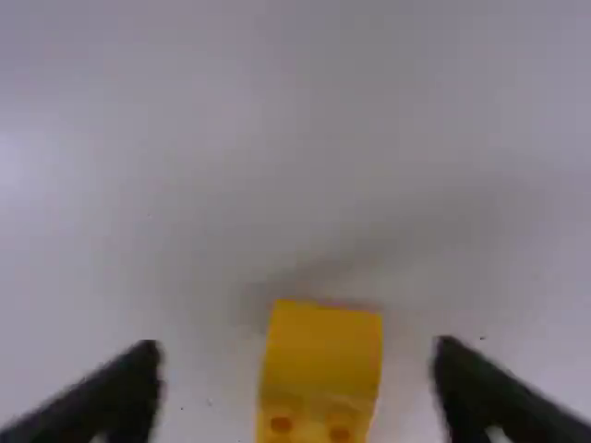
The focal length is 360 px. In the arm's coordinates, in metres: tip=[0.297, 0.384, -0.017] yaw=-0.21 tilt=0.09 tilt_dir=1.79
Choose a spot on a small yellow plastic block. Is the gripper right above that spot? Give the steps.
Small yellow plastic block: at (319, 355)
Where the gripper would land: (299, 358)
Error right in the picture ~ 0.006 m
Error up in the picture ~ 0.002 m
Picture right, in the arm's axes = (cos(yaw), sin(yaw)) = (cos(-0.21), sin(-0.21)) = (0.978, -0.208)
Picture up, in the arm's axes = (-sin(yaw), cos(yaw)) = (0.208, 0.978)
Move = error right * picture right + error up * picture up = 0.006 * (0.978, -0.208) + 0.002 * (0.208, 0.978) = (0.006, 0.001) m
Target = tip + move = (0.297, 0.384) + (0.006, 0.001) = (0.303, 0.385) m
Length of the move = sqrt(0.006**2 + 0.001**2) = 0.006 m
Lined up (within 0.02 m)? 0.006 < 0.02, so yes
